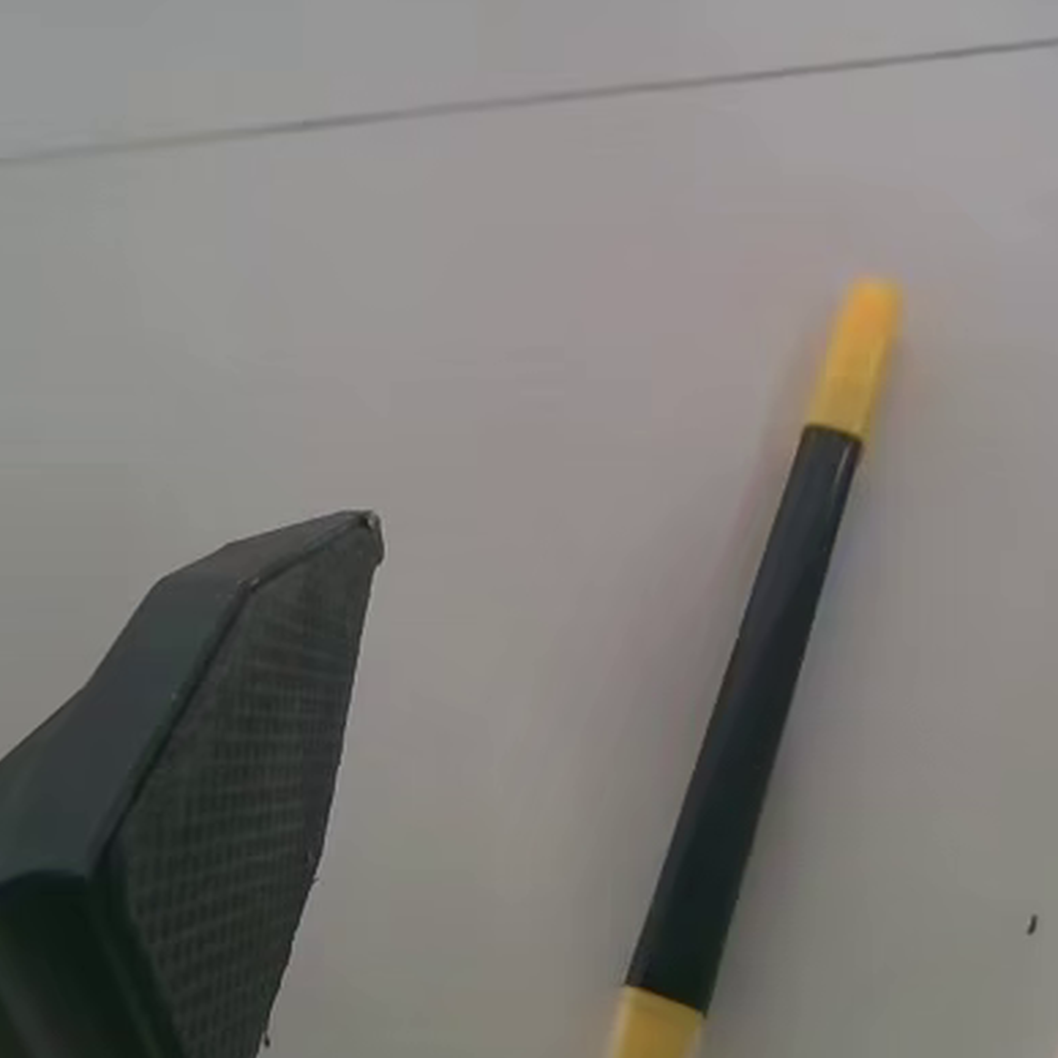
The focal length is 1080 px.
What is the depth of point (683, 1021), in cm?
13.1
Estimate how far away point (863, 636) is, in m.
0.16
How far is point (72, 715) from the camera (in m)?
0.06
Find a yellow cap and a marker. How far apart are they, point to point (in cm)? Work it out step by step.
Yellow cap: at (857, 336), depth ≈ 18.2 cm
Marker: at (753, 691), depth ≈ 14.8 cm
Difference in the image plane ≈ 5.7 cm
Depth difference = 18.2 − 14.8 = 3.4 cm
Total distance = √(difference in the image plane² + depth difference²) = √(5.7² + 3.4²) = 6.6 cm
